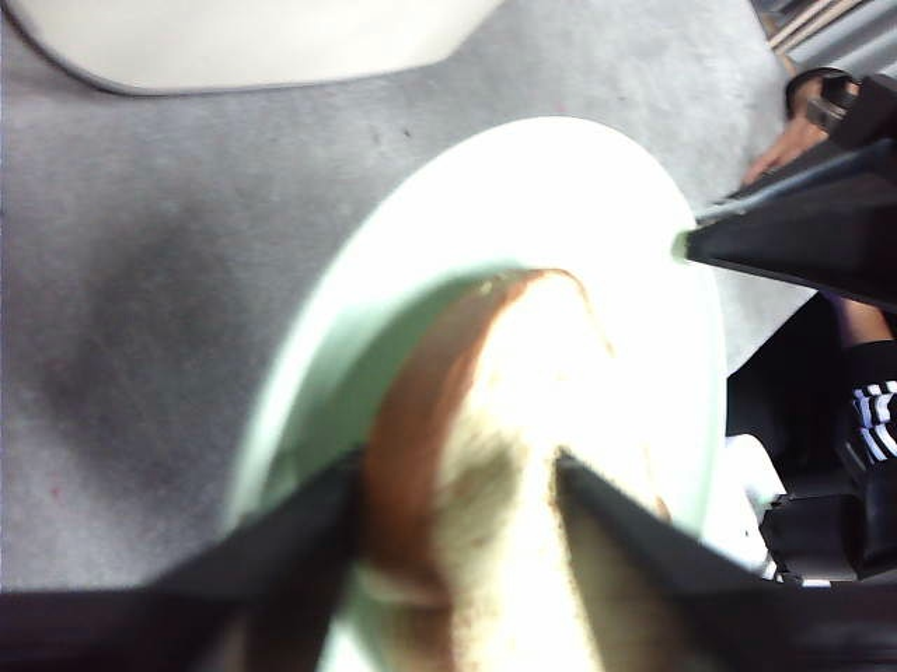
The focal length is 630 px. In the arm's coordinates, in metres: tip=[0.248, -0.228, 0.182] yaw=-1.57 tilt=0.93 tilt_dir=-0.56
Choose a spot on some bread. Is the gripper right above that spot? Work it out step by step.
Bread: pixel (519, 406)
Going straight down, the gripper lands at: (458, 464)
Error right in the image ≈ 0.004 m
Error up in the image ≈ 0.010 m
Image right, in the arm's axes = (cos(yaw), sin(yaw)) = (cos(-1.57), sin(-1.57)) = (0.001, -1.000)
Image up, in the arm's axes = (-sin(yaw), cos(yaw)) = (1.000, 0.001)
Move = error right × image right + error up × image up = 0.004 × (0.001, -1.000) + 0.010 × (1.000, 0.001) = (0.010, -0.004) m
Goal = tip + move = (0.248, -0.228) + (0.010, -0.004) = (0.258, -0.232) m
Length of the move = √(0.010² + (-0.004)²) = 0.011 m
Lined up (within 0.02 m)? 0.011 < 0.02, so yes
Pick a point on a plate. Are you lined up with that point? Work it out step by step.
Plate: pixel (561, 196)
Going straight down, the gripper lands at: (458, 464)
Error right in the image ≈ 0.031 m
Error up in the image ≈ 0.076 m
Image right, in the arm's axes = (cos(yaw), sin(yaw)) = (cos(-1.57), sin(-1.57)) = (0.001, -1.000)
Image up, in the arm's axes = (-sin(yaw), cos(yaw)) = (1.000, 0.001)
Move = error right × image right + error up × image up = 0.031 × (0.001, -1.000) + 0.076 × (1.000, 0.001) = (0.076, -0.031) m
Goal = tip + move = (0.248, -0.228) + (0.076, -0.031) = (0.324, -0.259) m
Length of the move = √(0.076² + (-0.031)²) = 0.082 m
Lined up (within 0.02 m)? 0.082 ≥ 0.02, so no
